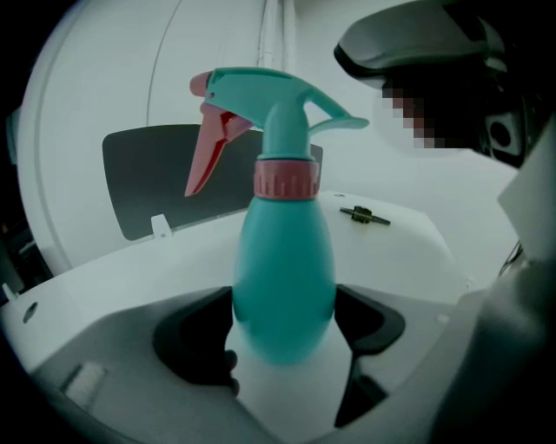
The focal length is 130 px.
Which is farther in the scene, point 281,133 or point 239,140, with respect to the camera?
point 239,140

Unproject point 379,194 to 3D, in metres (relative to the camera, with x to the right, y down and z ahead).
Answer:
(0.587, -0.160, 0.660)

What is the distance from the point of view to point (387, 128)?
0.51 metres

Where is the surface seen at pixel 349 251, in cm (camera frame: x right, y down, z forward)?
(13.6, 6.0, 23.4)

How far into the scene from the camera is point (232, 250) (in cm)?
23.8

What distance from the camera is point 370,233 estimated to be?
0.987 ft

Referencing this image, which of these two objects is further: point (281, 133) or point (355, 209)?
point (355, 209)

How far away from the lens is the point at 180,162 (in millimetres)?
241

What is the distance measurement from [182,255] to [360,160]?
0.91m

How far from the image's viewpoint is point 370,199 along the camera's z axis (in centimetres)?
66.1

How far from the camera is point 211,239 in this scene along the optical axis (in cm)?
26.7

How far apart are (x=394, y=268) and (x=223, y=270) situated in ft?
0.96

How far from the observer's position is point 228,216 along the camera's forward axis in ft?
1.27

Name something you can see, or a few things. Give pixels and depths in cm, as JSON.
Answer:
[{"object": "bottle", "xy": [284, 277], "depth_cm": 5.4}]

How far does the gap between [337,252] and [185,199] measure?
1.181 ft

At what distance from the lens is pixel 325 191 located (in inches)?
32.15

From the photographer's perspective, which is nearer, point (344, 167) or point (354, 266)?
point (354, 266)

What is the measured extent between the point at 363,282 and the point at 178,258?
31.4 centimetres
